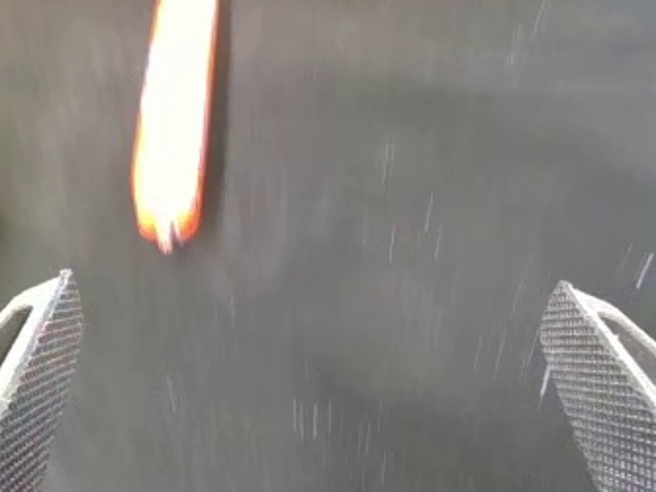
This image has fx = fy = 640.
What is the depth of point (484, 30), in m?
0.330
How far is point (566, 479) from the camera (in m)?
0.226
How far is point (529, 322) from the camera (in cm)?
25.4
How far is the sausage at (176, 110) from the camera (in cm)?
29.0
